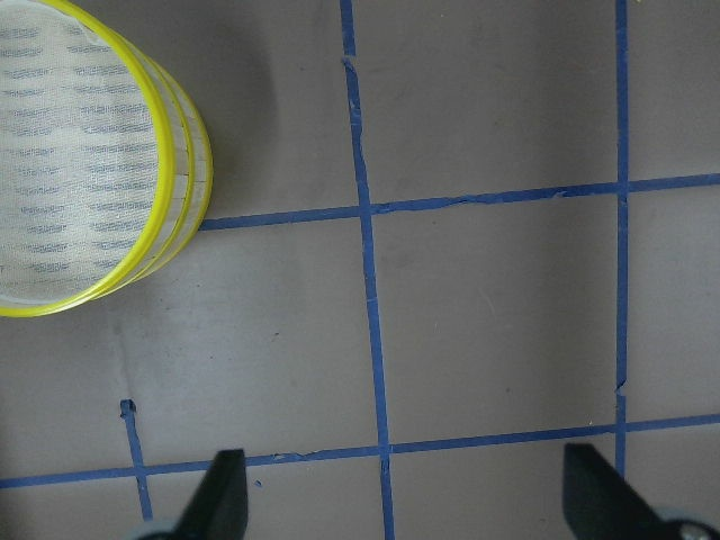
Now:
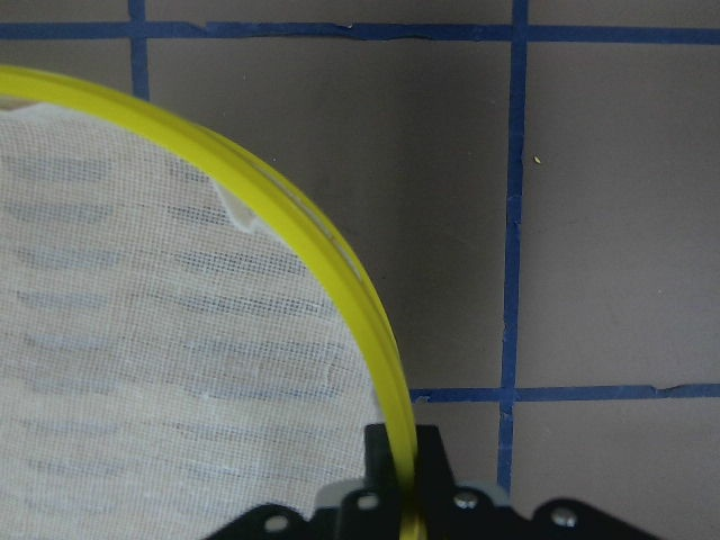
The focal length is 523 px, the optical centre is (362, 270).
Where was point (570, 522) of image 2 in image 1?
on the gripper
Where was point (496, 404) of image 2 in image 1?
[615, 195]
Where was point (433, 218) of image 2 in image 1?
[562, 51]
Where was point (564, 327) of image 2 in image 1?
[664, 131]
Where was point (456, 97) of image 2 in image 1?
out of view
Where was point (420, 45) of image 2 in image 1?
out of view
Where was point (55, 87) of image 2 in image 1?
out of view
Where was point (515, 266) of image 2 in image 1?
[625, 84]
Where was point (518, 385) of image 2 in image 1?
[630, 179]
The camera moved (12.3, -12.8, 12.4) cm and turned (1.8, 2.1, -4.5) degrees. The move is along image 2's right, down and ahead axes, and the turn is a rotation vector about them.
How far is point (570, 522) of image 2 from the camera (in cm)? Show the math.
In image 1: it moves with the camera, so can't triangulate
Estimated depth ≈ 10.2 cm
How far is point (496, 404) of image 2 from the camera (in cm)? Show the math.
In image 1: (615, 195)
Lens distortion: small
Corrected for the turn = (615, 195) rotated by (-1.8, -2.1, 4.5) degrees = (595, 232)
Parallax in y = 232 − 404 = -172 px
Pixels from centre = 232 − 270 = -38 px
Depth = (focal length × move down − pixels from centre × move ahead) ÷ parallax = (523 × (-12.8) − (-38) × 12.4) ÷ (-172) = (-6694.4 − (-471.2)) ÷ (-172) = -6223.2 ÷ (-172) = 36.2 cm
